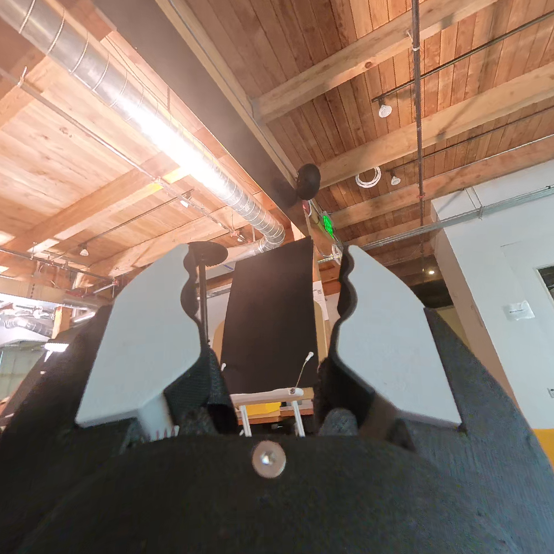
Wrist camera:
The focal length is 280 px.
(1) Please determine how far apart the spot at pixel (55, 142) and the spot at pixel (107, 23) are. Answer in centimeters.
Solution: 167.5
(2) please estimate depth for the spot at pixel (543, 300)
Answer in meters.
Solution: 3.872
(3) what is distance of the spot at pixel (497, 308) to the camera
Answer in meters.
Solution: 4.069
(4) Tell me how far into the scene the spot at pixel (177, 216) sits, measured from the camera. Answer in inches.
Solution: 168.0
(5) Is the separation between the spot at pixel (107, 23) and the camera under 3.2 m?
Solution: yes
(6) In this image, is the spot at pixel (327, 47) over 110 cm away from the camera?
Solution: yes
